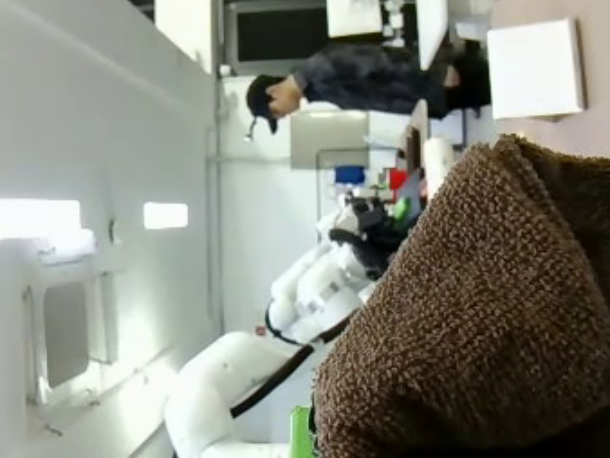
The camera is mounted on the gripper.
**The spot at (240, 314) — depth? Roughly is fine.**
I'd estimate 21 feet.

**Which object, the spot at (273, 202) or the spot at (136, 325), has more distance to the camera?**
The spot at (273, 202), it's more distant.

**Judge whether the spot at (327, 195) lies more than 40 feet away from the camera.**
no

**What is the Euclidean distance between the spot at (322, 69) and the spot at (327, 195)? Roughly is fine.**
It's about 12 feet.

